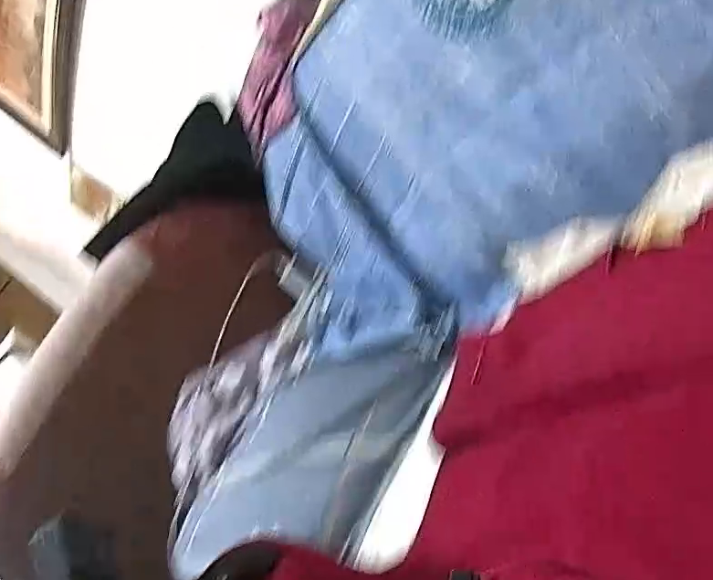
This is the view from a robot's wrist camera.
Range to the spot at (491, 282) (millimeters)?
672

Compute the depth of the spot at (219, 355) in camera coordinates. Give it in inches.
37.0

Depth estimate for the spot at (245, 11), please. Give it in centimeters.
95.8

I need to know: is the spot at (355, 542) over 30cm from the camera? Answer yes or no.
yes

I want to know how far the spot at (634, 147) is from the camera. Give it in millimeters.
458

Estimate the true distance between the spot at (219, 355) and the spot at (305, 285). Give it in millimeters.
188

